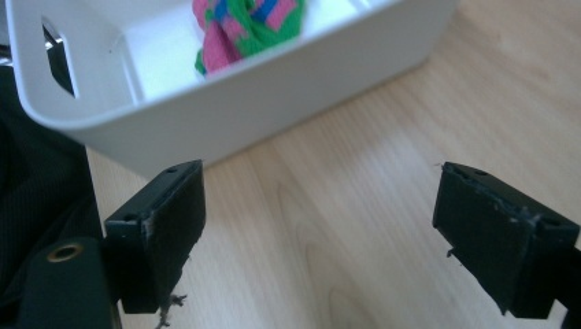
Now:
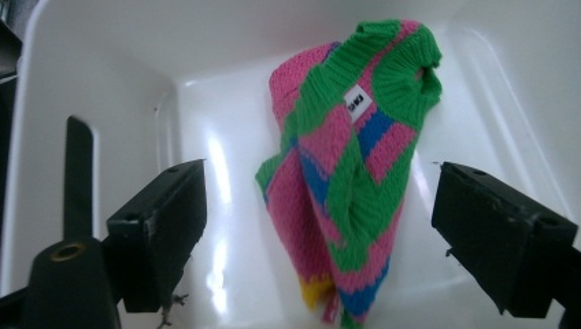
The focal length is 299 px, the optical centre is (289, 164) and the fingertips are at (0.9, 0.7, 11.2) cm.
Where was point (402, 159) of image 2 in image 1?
[289, 17]
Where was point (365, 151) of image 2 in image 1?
[263, 17]
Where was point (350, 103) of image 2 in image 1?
out of view
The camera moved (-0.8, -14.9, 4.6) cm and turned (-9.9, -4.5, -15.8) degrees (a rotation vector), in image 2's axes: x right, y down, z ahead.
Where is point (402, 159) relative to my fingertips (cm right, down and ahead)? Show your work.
Match in image 1: (289, 17)
Lens distortion: small
Without the rotation = (289, 17) rotated by (9.9, 4.5, 15.8) degrees = (366, -45)
Parallax in y = -45 - 159 = -204 px
Pixels from centre = -45 - 164 = -209 px
Depth = (focal length · move down - pixels from centre · move ahead) / parallax = (299 · (-14.9) - (-209) · 4.6) / (-204) = (-4455.1 - (-961.4)) / (-204) = -3493.7 / (-204) = 17.1 cm
Right of the camera = (x - centre x) · depth / focal length = (402 - 289) · 17.1 / 299 = 6.5 cm
Down from the camera = (y - centre y) · depth / focal length = (159 - 164) · 17.1 / 299 = -0.3 cm
Offset = (right, down, depth) - fingertips = (6.5, -0.3, 17.1) - (0.9, 0.7, 11.2) = (5.6, -1.0, 5.9) cm
Between the fingers? no
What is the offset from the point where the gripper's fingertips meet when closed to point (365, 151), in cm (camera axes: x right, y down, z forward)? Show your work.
Match in image 1: (263, 17)
Lens distortion: small
Without the rotation = (263, 17) rotated by (9.9, 4.5, 15.8) degrees = (338, -52)
Parallax in y = -52 - 151 = -203 px
Pixels from centre = -52 - 164 = -216 px
Depth = (focal length · move down - pixels from centre · move ahead) / parallax = (299 · (-14.9) - (-216) · 4.6) / (-203) = (-4455.1 - (-993.6)) / (-203) = -3461.5 / (-203) = 17.1 cm
Right of the camera = (x - centre x) · depth / focal length = (365 - 289) · 17.1 / 299 = 4.3 cm
Down from the camera = (y - centre y) · depth / focal length = (151 - 164) · 17.1 / 299 = -0.7 cm
Offset = (right, down, depth) - fingertips = (4.3, -0.7, 17.1) - (0.9, 0.7, 11.2) = (3.4, -1.4, 5.9) cm
Between the fingers? no
